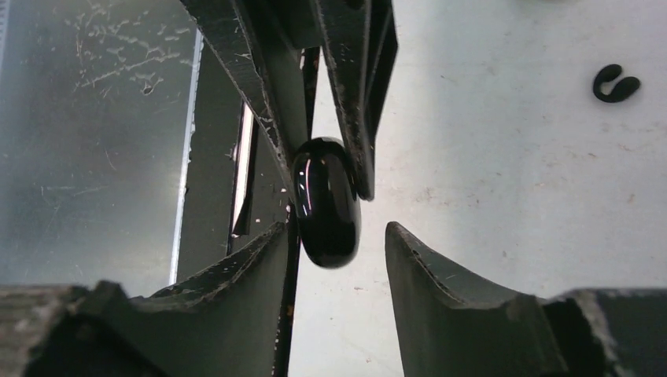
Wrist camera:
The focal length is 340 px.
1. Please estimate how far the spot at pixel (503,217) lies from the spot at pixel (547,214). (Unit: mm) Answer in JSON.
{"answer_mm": 30}
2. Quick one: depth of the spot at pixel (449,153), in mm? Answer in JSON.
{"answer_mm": 271}
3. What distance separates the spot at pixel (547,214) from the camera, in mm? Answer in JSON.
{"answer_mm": 246}
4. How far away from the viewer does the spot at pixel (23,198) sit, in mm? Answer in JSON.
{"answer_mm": 429}
